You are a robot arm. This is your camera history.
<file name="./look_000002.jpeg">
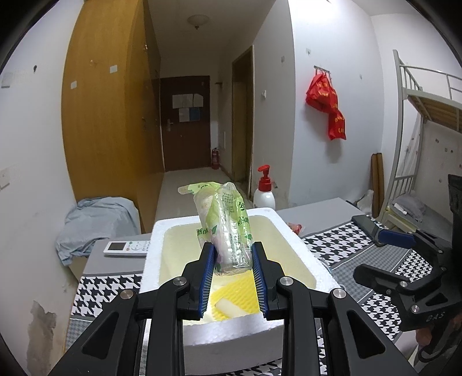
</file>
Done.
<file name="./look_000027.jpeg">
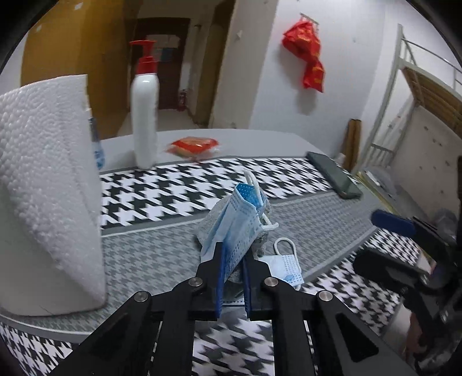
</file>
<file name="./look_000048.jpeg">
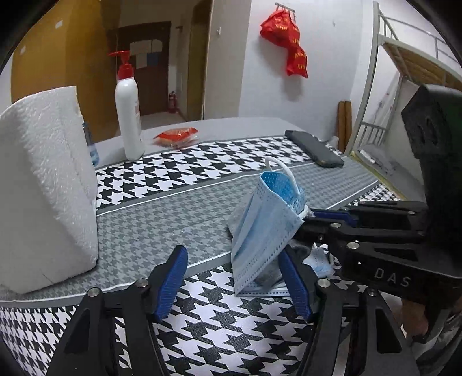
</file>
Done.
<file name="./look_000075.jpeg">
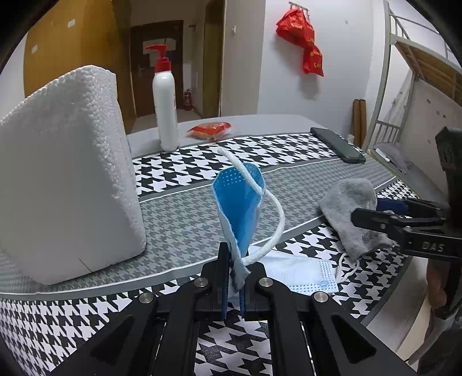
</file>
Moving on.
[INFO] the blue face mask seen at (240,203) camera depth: 0.102 meters
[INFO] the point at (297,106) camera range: 1.351 meters
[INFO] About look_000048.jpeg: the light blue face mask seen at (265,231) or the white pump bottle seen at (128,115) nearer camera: The light blue face mask
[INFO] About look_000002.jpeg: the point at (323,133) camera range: 1.376 meters
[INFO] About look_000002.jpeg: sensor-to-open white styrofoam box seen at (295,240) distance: 0.195 meters
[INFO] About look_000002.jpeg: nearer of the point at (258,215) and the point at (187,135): The point at (258,215)
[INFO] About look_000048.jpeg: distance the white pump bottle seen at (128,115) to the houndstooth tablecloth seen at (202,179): 0.164 meters
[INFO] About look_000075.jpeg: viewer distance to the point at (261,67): 1.021 meters
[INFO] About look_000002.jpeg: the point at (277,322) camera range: 0.105 meters
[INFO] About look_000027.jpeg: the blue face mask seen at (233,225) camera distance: 0.108 meters
